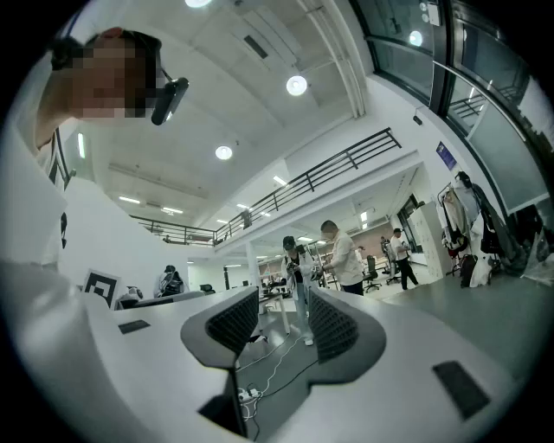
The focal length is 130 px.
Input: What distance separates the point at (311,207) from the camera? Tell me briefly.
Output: The point at (311,207) sits 328.9 centimetres from the camera.
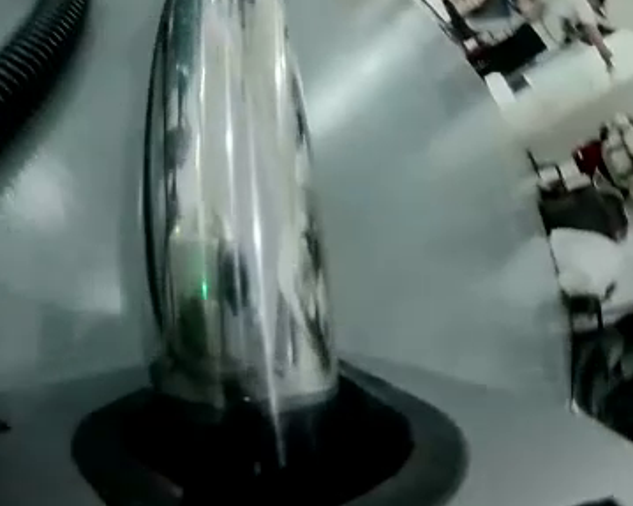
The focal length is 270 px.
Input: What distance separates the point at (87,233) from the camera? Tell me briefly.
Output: The point at (87,233) sits 10.2 centimetres from the camera.
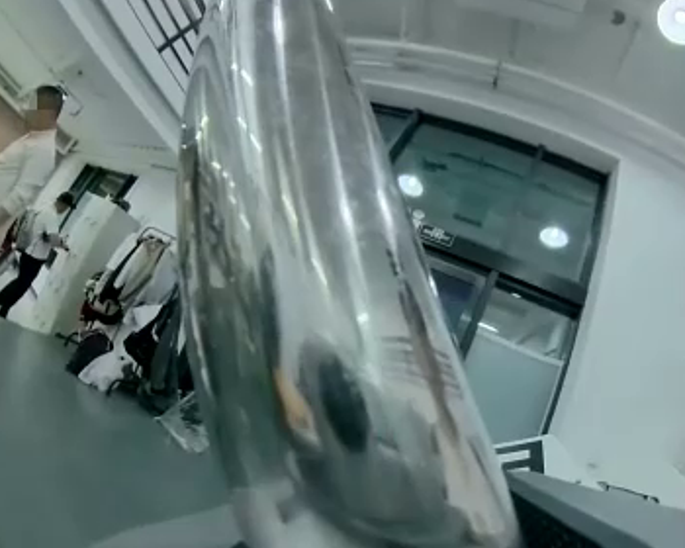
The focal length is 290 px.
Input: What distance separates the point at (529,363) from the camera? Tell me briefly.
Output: The point at (529,363) sits 219.7 centimetres from the camera.
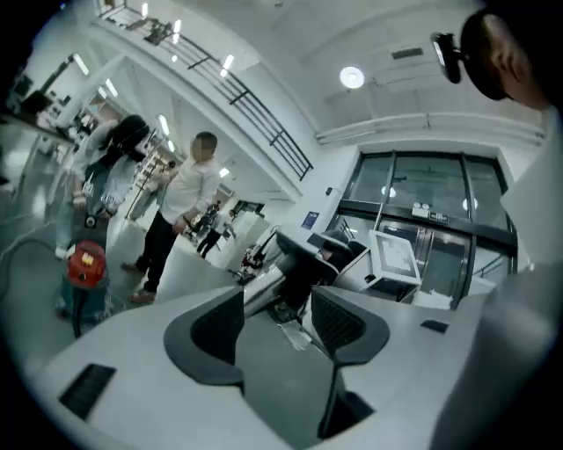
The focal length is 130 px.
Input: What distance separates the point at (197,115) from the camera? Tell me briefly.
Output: The point at (197,115) sits 196.3 centimetres from the camera.
